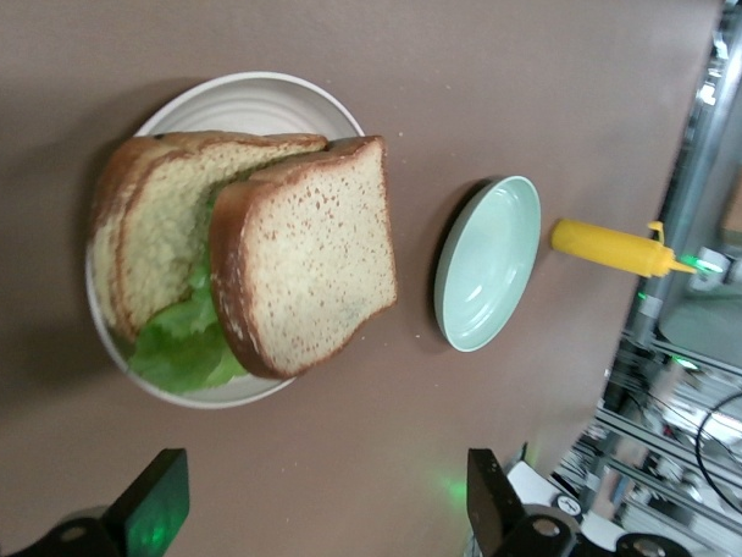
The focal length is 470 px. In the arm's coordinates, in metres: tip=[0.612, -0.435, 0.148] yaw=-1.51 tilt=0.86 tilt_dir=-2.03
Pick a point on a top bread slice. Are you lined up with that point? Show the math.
Top bread slice: pixel (299, 236)
Going straight down, the gripper lands at: (173, 330)
Gap right in the picture ≈ 0.063 m
Gap up in the picture ≈ 0.039 m
Picture right, in the arm's axes = (cos(yaw), sin(yaw)) = (cos(-1.51), sin(-1.51)) = (0.061, -0.998)
Picture up, in the arm's axes = (-sin(yaw), cos(yaw)) = (0.998, 0.061)
Move = gap right × picture right + gap up × picture up = 0.063 × (0.061, -0.998) + 0.039 × (0.998, 0.061) = (0.043, -0.060) m
Target = tip + move = (0.612, -0.435) + (0.043, -0.060) = (0.655, -0.495) m
Length of the move = √(0.043² + (-0.060)²) = 0.074 m
Lined up (within 0.02 m)? 0.074 ≥ 0.02, so no
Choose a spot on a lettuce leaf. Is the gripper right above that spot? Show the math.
Lettuce leaf: pixel (182, 353)
Going straight down, the gripper lands at: (173, 330)
Gap right in the picture ≈ 0.002 m
Gap up in the picture ≈ -0.016 m
Picture right, in the arm's axes = (cos(yaw), sin(yaw)) = (cos(-1.51), sin(-1.51)) = (0.061, -0.998)
Picture up, in the arm's axes = (-sin(yaw), cos(yaw)) = (0.998, 0.061)
Move = gap right × picture right + gap up × picture up = 0.002 × (0.061, -0.998) + (-0.016) × (0.998, 0.061) = (-0.016, -0.003) m
Target = tip + move = (0.612, -0.435) + (-0.016, -0.003) = (0.596, -0.438) m
Length of the move = √((-0.016)² + (-0.003)²) = 0.016 m
Lined up (within 0.02 m)? 0.016 < 0.02, so yes
